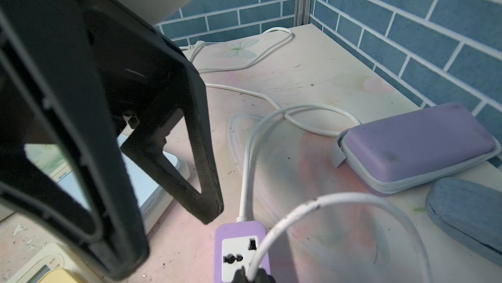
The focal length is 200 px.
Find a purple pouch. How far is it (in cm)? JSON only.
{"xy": [408, 149], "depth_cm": 21.3}
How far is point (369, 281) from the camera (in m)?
0.184
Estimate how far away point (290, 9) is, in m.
0.568
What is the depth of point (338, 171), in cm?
26.0
